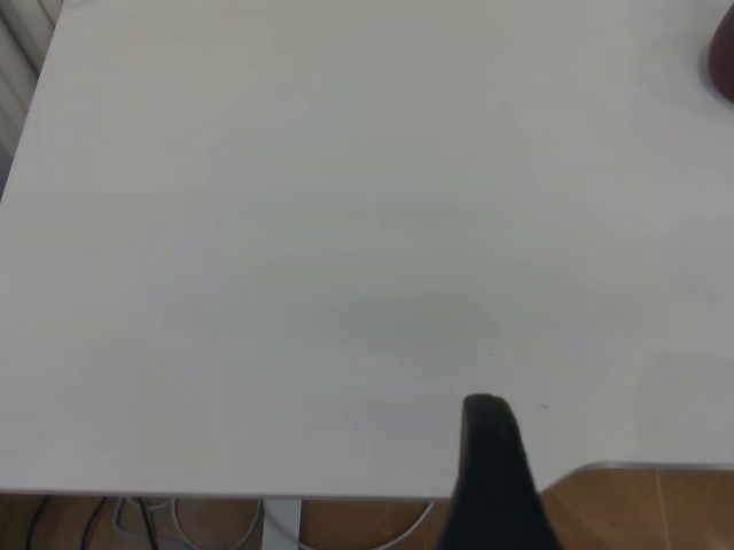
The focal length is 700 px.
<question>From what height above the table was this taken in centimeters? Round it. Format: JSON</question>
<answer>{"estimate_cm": 46}</answer>
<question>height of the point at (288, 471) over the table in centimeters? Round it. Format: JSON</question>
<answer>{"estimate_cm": 0}</answer>
